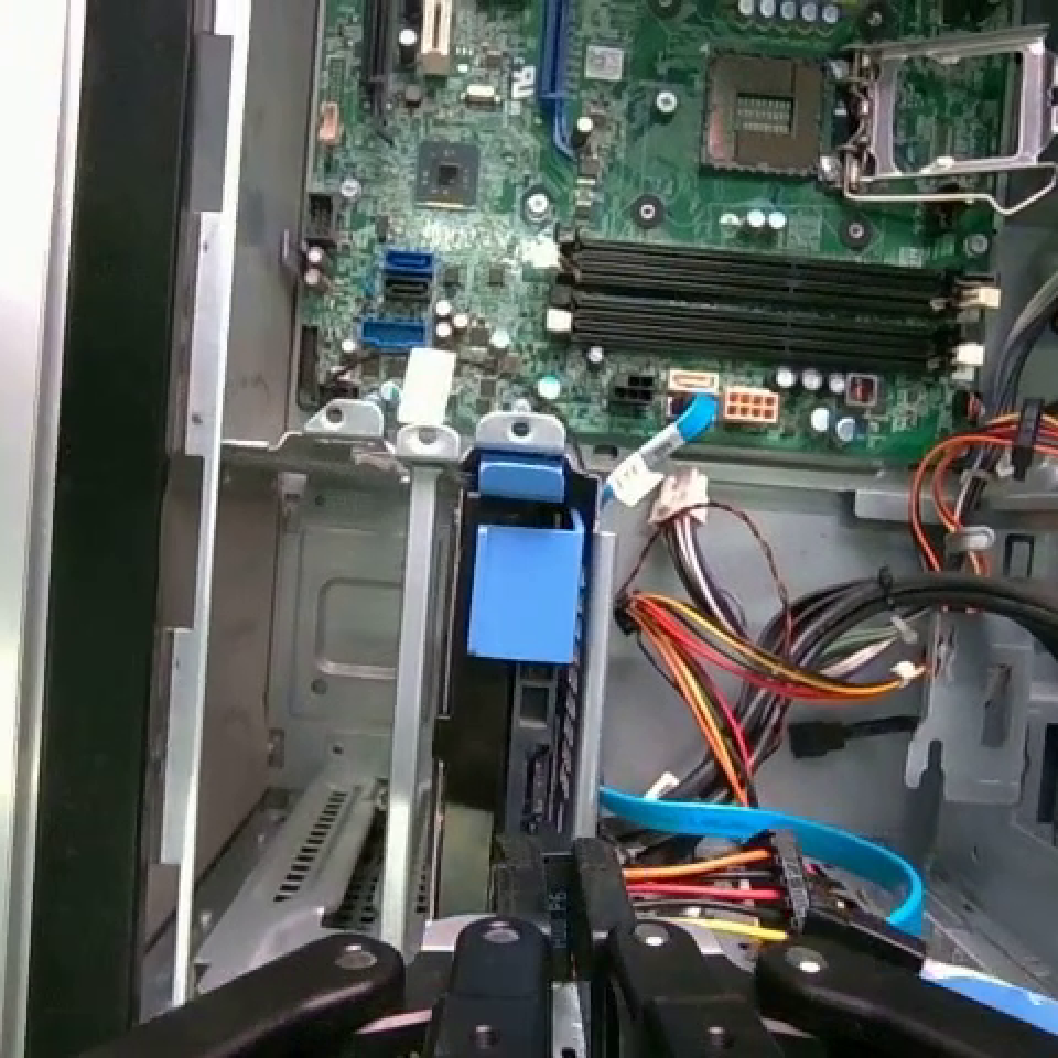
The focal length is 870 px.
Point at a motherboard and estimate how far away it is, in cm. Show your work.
Pixel: (583, 197)
Opposite edges: (306, 207), (991, 234)
Apparent size = √((991 - 306)² + (234 - 207)²) = 686 px
Real size ≈ 24.4 cm
Distance = focal length · real size / apparent size = 870 · 24.4 / 686 = 30.9 cm
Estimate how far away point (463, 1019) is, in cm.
9.0
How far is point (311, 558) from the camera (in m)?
0.33
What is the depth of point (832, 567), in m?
0.33
